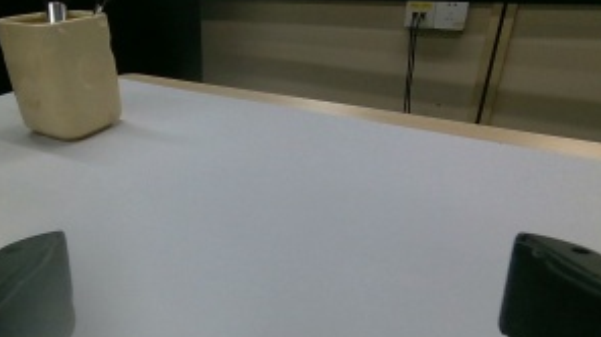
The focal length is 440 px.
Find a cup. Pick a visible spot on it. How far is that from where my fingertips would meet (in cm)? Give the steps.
Where the fingertips would meet: at (279, 242), depth ≈ 11.2 cm
Cup: at (61, 72), depth ≈ 39.5 cm
Forward = object depth - fingertip depth = 39.5 - 11.2 = 28.3 cm
Right of the fingertips ≈ -17.3 cm
Down from the fingertips ≈ -13.6 cm
Straight-line distance = √(forward² + right² + down²) = √(28.3² + (-17.3)² + (-13.6)²) = 35.8 cm
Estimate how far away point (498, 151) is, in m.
0.371
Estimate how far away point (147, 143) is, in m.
0.419
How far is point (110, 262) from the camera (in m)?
0.261
